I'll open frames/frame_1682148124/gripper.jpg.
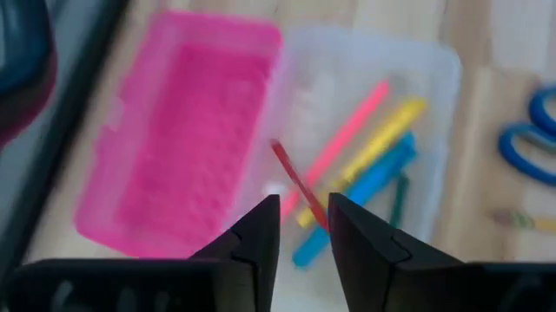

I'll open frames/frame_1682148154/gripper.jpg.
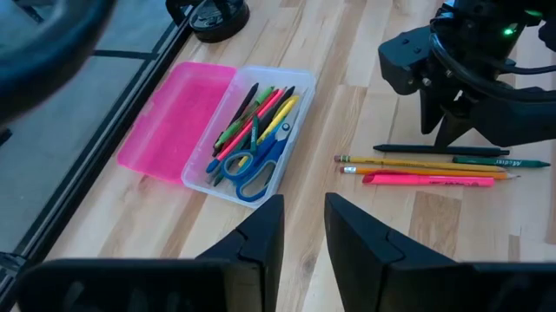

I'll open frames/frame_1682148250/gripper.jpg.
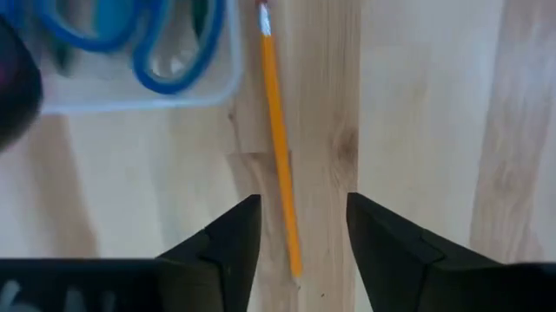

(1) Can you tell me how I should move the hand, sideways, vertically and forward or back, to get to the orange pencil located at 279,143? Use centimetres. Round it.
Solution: left 1, up 0, forward 7
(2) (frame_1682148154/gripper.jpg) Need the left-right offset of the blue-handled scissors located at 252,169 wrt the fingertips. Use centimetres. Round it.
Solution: left 5
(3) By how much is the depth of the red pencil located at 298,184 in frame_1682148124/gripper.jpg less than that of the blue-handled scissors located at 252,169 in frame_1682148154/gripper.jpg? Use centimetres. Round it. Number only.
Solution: 15
